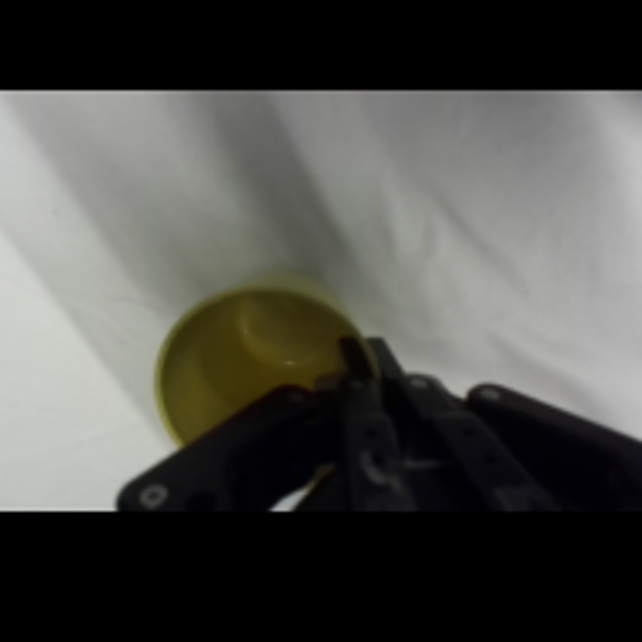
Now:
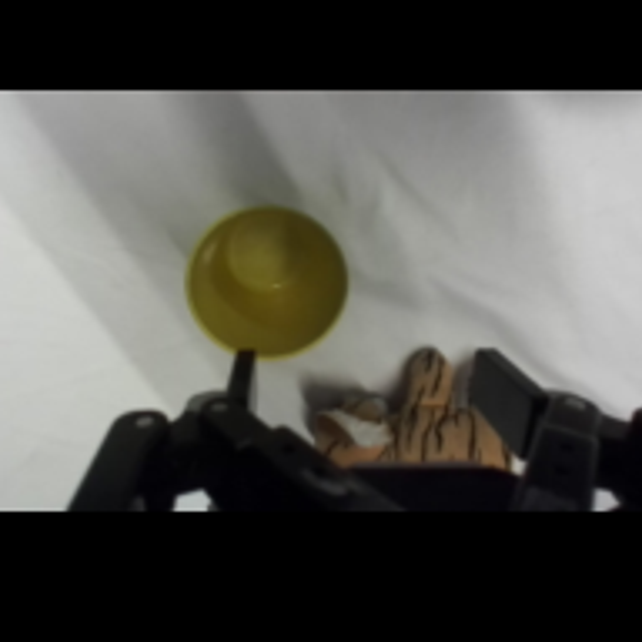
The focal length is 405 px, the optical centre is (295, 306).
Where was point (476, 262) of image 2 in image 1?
[548, 319]
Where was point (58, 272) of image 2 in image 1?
[50, 325]
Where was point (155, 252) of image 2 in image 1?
[163, 303]
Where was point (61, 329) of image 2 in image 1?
[53, 390]
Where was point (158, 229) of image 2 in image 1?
[167, 276]
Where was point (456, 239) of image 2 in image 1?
[524, 291]
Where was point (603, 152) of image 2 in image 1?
out of view
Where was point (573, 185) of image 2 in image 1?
out of view
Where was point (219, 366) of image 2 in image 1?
hidden
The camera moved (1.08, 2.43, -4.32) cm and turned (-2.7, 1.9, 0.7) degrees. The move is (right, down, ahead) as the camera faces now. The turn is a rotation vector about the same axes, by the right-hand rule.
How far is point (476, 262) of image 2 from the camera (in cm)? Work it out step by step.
In image 1: (548, 319)
Lens distortion: small
Without the rotation = (548, 319) rotated by (2.7, -1.9, -0.7) degrees = (530, 297)
Shift in x = 530 - 476 = 54 px
Pixels from centre = 530 - 295 = 235 px
Depth = (focal length · move right - pixels from centre · move ahead) / shift = (405 · 1.08 - 235 · (-4.32)) / 54 = (437.4 - (-1015.2)) / 54 = 1452.6 / 54 = 26.9 cm
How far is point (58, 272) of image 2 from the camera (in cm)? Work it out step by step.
In image 1: (50, 325)
Lens distortion: small
Without the rotation = (50, 325) rotated by (2.7, -1.9, -0.7) degrees = (32, 309)
Shift in y = 309 - 272 = 37 px
Pixels from centre = 309 - 306 = 3 px
Depth = (focal length · move down - pixels from centre · move ahead) / shift = (405 · 2.43 - 3 · (-4.32)) / 37 = (984.15 - (-12.96)) / 37 = 997.11 / 37 = 26.9 cm
